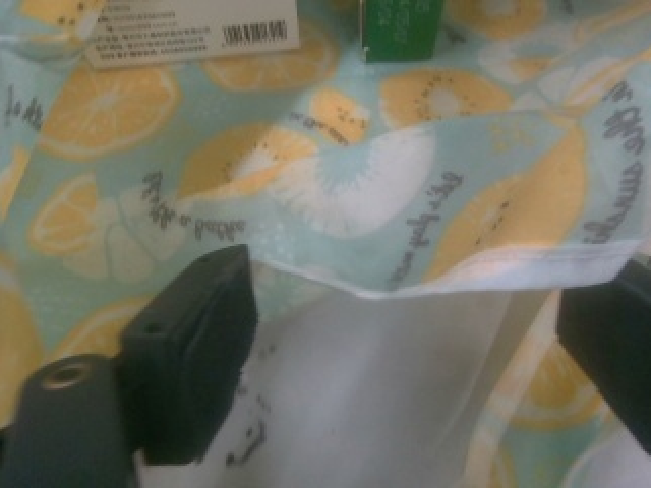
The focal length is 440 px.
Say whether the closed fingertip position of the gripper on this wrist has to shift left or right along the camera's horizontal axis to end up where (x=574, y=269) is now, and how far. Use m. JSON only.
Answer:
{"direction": "right", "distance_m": 0.023}

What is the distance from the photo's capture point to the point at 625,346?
0.071 metres

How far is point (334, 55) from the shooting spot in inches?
6.54

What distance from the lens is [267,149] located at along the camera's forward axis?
0.476 feet

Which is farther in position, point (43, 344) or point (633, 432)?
point (43, 344)

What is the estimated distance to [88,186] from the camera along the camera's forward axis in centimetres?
13.7

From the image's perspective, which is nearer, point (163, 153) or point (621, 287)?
point (621, 287)

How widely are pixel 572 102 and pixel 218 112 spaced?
122mm

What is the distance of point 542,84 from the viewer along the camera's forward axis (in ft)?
0.519

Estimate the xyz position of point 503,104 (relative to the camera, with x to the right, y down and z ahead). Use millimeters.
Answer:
(65, -51, 155)

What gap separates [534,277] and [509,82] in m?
0.115

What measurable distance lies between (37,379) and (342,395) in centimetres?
6.4

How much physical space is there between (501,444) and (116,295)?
10.1cm

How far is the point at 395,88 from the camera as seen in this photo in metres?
0.159

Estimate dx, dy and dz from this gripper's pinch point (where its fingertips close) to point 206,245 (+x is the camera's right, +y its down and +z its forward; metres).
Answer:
(-0.051, -0.007, 0.008)

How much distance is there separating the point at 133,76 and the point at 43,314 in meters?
0.087

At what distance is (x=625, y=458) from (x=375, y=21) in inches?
5.85

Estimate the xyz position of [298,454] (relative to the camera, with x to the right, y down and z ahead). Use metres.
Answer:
(-0.006, 0.048, 0.101)

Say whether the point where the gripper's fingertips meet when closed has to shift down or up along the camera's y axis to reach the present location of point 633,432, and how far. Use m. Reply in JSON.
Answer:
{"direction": "down", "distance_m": 0.024}

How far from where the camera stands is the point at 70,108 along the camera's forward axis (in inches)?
5.97

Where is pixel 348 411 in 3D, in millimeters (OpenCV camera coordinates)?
(6, 40, 105)

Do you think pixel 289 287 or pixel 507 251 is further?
pixel 289 287

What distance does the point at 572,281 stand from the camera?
0.073 metres

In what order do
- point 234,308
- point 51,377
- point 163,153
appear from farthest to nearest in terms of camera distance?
1. point 163,153
2. point 234,308
3. point 51,377

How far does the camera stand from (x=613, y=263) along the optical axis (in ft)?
0.235

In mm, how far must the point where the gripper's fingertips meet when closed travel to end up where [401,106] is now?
71

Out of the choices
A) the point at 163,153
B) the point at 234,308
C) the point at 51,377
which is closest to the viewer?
the point at 51,377
